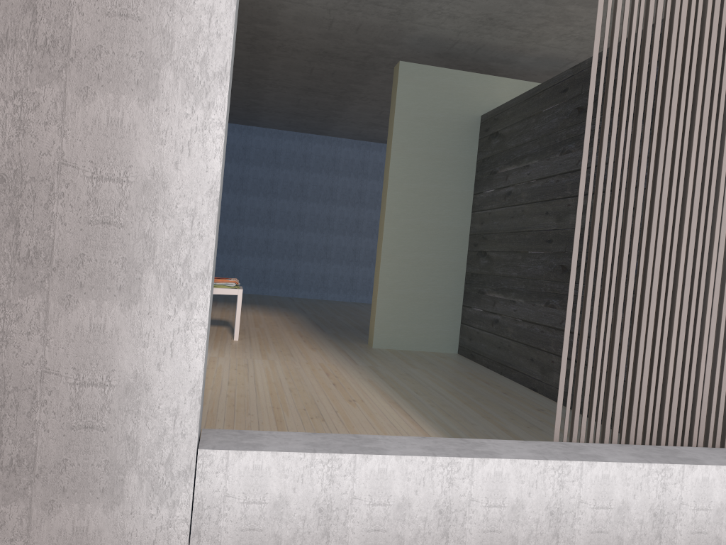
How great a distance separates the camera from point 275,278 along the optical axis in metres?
10.6

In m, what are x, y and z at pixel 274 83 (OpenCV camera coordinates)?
(-1.07, -2.27, 7.57)

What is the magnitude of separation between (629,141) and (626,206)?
210mm

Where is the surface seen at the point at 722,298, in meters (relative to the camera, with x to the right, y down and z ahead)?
(1.22, 0.09, 2.13)

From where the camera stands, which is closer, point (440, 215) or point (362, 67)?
point (440, 215)

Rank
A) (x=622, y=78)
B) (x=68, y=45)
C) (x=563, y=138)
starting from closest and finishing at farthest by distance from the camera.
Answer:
(x=68, y=45), (x=622, y=78), (x=563, y=138)

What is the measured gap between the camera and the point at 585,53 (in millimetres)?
5570

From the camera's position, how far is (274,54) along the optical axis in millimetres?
6459

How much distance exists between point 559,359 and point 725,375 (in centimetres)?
182

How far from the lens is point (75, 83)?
4.91 feet

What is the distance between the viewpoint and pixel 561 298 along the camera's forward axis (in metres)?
3.96

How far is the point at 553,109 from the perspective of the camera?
169 inches

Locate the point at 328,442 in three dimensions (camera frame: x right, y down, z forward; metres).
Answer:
(-0.10, 0.47, 1.76)

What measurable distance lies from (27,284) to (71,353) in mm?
193

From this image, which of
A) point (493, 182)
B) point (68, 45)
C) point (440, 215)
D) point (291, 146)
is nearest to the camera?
point (68, 45)

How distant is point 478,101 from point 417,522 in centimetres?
458

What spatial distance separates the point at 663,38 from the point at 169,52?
1550 mm

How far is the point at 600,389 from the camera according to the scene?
2045mm

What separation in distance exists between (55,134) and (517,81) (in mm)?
4905

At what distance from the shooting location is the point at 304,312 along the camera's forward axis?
816 cm

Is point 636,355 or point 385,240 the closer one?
point 636,355

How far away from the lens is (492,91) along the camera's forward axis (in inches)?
222

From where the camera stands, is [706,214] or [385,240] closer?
[706,214]
